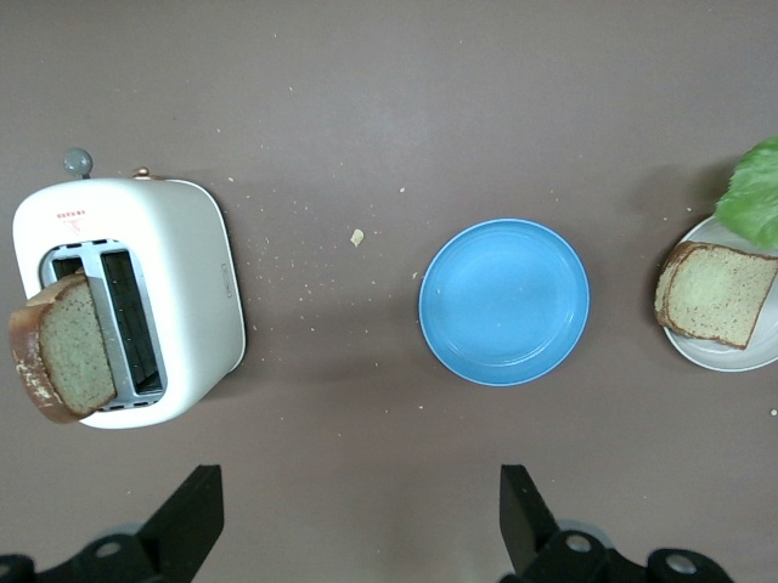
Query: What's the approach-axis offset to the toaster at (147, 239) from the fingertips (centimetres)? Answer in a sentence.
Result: In the gripper's forward direction, the gap from the tips to the toaster at (147, 239) measures 23.7 centimetres.
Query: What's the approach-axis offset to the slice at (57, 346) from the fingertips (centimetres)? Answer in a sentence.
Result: In the gripper's forward direction, the gap from the tips to the slice at (57, 346) measures 19.0 centimetres.
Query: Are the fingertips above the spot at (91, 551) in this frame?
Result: Yes.
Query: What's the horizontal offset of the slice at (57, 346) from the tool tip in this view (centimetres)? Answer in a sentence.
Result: The left/right gap between the gripper fingers and the slice at (57, 346) measures 24.3 centimetres left.
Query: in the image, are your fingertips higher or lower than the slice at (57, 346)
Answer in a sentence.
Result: The fingertips are lower in the image.
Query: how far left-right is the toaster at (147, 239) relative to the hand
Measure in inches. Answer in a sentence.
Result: The off-center distance of the toaster at (147, 239) from the gripper centerline is 7.7 inches left.
